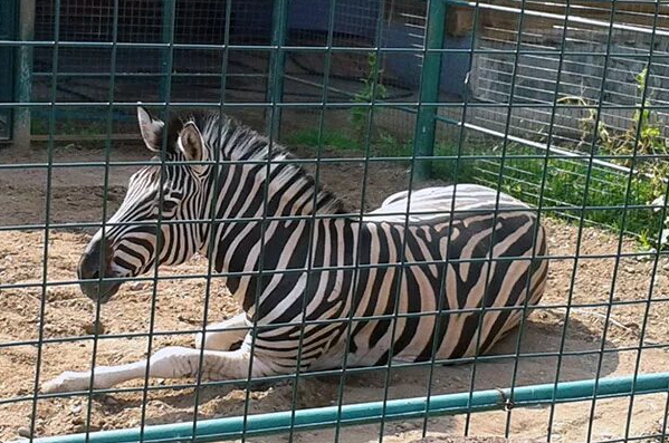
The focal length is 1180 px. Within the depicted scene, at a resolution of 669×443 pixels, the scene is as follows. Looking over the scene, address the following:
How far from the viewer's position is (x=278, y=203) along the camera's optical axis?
5.25m

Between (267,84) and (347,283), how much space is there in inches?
217

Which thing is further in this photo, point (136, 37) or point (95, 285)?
point (136, 37)

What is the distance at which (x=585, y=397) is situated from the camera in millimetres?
3015

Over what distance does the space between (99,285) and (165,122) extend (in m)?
0.38

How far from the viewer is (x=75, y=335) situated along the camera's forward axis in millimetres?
5547

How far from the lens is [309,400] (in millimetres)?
5008

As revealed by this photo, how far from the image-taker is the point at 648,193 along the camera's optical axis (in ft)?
26.8

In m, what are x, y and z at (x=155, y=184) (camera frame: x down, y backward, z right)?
(-0.16, -5.12, -0.78)

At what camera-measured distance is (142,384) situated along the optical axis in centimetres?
500

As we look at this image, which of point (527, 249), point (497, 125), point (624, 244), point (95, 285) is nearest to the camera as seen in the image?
point (95, 285)

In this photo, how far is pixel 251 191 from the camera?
5.34m

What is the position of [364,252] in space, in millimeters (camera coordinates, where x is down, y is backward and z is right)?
(145, -5447, 139)

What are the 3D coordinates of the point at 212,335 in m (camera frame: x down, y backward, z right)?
(0.55, -5.64, -0.59)

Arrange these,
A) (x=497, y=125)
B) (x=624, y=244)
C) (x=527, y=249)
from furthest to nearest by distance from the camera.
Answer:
(x=497, y=125) > (x=624, y=244) > (x=527, y=249)

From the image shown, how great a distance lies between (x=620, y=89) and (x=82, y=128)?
454cm

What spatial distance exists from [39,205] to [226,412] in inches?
144

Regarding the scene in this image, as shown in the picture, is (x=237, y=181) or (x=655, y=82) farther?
(x=655, y=82)

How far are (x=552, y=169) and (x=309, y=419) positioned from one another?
6218mm

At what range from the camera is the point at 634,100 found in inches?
349

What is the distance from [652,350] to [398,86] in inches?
209

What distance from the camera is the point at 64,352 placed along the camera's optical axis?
5.44 meters

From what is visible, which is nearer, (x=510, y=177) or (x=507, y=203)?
(x=507, y=203)
